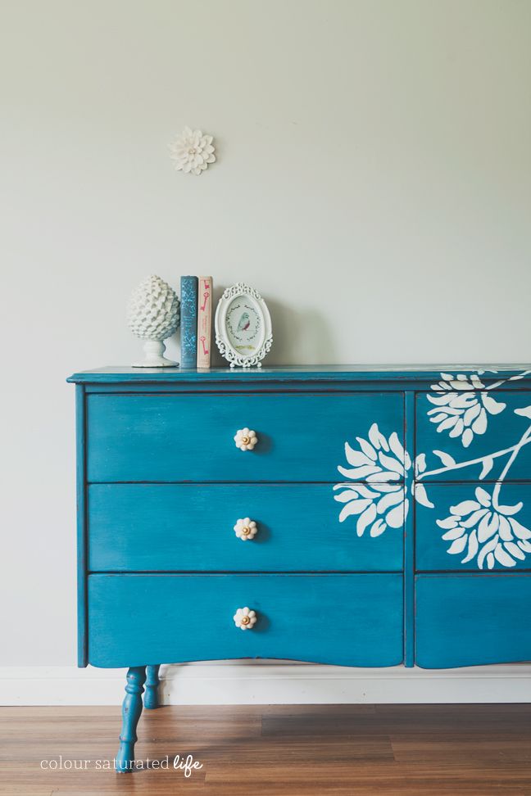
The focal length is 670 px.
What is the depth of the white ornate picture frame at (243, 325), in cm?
175.9
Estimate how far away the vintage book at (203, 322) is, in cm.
173.0
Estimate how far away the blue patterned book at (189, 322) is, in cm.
172.9
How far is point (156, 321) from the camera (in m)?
1.741
